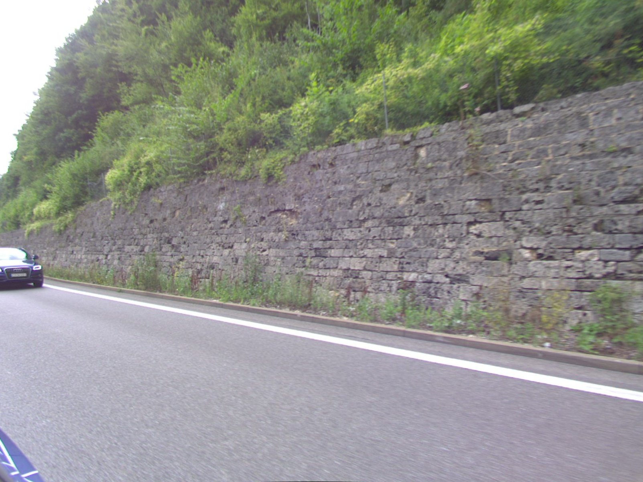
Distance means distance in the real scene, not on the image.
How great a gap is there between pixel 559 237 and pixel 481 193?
1463 mm

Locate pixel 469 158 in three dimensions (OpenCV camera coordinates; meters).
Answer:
(2.75, -1.49, 7.48)

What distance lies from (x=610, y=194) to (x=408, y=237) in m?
3.27

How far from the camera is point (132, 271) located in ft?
50.7

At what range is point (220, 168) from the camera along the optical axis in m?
12.8

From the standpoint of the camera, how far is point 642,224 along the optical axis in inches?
222

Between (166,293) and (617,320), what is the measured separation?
36.0 ft

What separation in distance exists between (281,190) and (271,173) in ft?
2.53

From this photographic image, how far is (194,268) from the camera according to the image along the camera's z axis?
12.7 meters

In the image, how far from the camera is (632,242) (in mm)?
5684

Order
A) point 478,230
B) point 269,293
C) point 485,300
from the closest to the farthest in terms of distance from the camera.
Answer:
point 485,300 < point 478,230 < point 269,293

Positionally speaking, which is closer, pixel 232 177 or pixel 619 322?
pixel 619 322

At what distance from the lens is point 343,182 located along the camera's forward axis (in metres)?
9.34

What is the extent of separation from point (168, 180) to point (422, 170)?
36.8 feet

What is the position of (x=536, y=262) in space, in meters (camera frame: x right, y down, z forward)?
(3.38, 0.33, 6.38)

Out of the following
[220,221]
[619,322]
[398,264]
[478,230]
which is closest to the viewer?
[619,322]

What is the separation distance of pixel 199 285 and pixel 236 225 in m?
2.00

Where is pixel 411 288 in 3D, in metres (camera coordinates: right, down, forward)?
(1.68, 0.88, 7.54)

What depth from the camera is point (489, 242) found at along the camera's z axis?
6.95m

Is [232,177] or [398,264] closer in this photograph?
[398,264]

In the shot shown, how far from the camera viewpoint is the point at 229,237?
11.8 meters

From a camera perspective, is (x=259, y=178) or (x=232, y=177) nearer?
(x=259, y=178)

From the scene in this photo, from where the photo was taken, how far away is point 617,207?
231 inches
